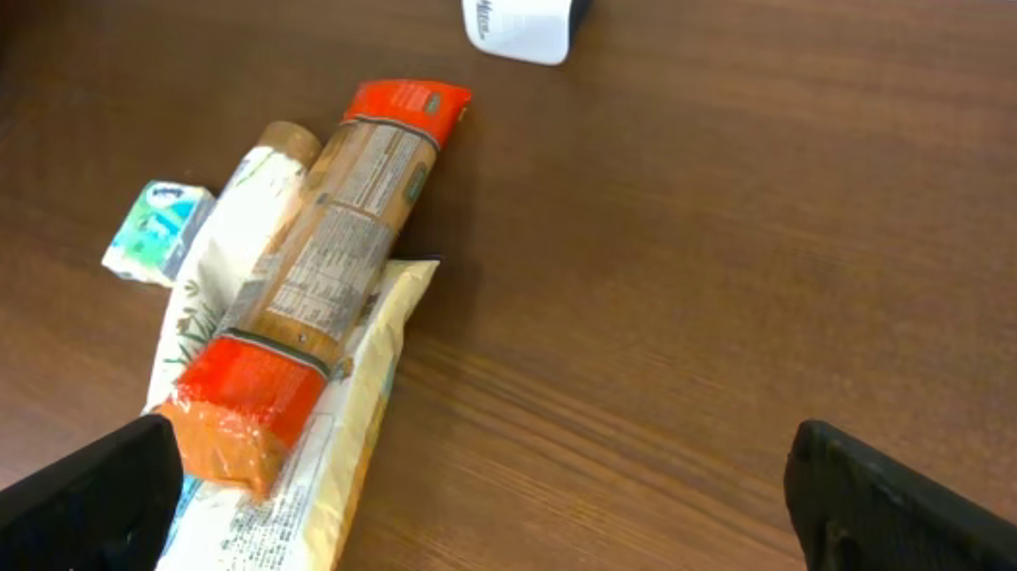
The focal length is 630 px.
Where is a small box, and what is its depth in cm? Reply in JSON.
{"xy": [170, 211], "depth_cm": 45.0}
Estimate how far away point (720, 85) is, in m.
0.46
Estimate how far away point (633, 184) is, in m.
0.43
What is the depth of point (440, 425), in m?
0.36
